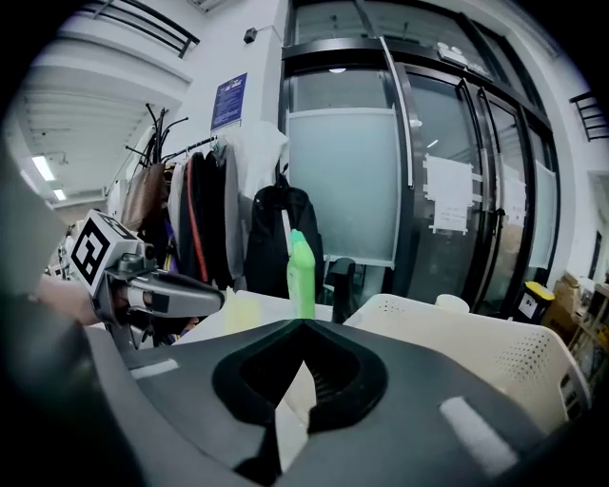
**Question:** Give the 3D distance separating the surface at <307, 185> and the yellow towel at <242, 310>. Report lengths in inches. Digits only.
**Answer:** 39.7

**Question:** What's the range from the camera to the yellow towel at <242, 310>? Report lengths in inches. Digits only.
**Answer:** 15.5

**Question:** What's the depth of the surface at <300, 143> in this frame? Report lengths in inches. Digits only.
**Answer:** 40.4

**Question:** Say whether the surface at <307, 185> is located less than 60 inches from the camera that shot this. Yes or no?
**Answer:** Yes

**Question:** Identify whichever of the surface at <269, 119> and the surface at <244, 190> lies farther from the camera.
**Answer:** surface at <269, 119>

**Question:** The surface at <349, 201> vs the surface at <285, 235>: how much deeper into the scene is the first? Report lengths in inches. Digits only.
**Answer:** 17.3

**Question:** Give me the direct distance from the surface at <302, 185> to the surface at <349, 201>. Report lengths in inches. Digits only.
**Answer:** 15.6

